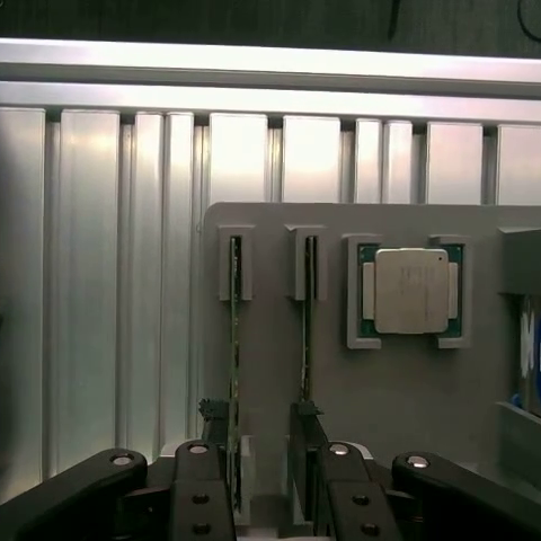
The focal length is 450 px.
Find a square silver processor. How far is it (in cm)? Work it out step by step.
Position in the image: (414, 292)
Opposite edges: (414, 249), (414, 334)
Apparent size = 334 - 249 = 85 px
True size ≈ 4.3 cm
Depth = focal length * true size / apparent size = 450 * 4.3 / 85 = 22.8 cm
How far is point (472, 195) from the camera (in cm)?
24.4
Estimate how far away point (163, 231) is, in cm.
24.2
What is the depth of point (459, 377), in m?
0.24
